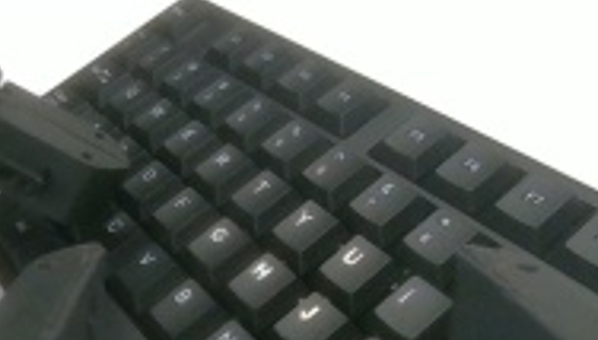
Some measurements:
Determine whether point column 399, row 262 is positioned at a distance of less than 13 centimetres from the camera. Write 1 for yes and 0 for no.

0

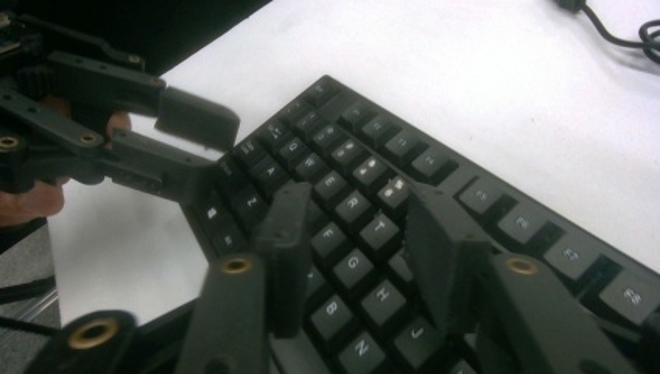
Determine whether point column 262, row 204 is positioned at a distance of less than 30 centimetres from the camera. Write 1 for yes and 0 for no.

1

